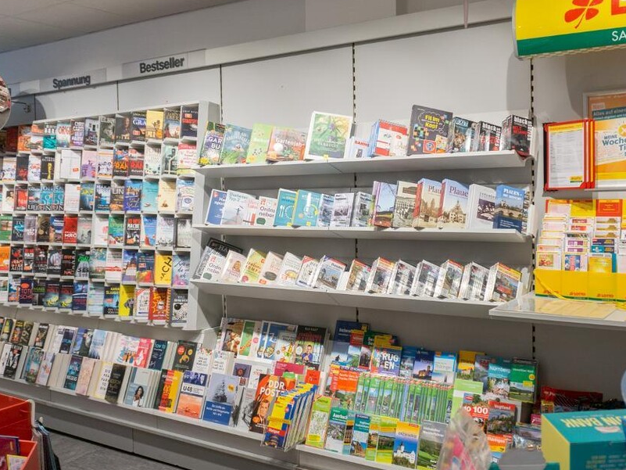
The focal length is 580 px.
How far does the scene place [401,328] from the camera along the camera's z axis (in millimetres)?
3770

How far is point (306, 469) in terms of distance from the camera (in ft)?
12.1

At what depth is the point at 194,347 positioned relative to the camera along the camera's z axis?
14.8 feet

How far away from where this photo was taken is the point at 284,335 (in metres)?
4.18

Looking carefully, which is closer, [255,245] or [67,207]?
[255,245]

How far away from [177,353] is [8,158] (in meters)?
3.01

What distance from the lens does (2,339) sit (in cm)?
590

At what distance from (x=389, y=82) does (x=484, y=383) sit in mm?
2003

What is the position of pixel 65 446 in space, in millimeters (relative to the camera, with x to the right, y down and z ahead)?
(-2041, 1753, 5027)

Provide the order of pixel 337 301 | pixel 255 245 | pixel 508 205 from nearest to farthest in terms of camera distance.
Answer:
pixel 508 205, pixel 337 301, pixel 255 245

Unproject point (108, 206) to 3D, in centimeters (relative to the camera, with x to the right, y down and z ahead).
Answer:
(-174, -25, 517)

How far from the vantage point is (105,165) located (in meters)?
5.20

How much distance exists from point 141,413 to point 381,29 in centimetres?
335

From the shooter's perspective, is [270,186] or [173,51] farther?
[173,51]

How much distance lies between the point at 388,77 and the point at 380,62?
0.39ft

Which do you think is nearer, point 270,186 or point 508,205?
point 508,205

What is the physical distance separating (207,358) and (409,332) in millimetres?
1573

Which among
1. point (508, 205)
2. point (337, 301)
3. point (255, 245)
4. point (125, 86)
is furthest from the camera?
point (125, 86)

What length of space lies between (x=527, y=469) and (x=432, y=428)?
196 cm

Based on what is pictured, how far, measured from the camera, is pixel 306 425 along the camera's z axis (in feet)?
12.1

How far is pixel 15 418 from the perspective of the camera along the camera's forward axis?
287 centimetres

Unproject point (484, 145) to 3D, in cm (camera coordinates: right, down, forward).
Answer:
(98, -52, 325)

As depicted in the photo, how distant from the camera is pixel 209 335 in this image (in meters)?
4.59
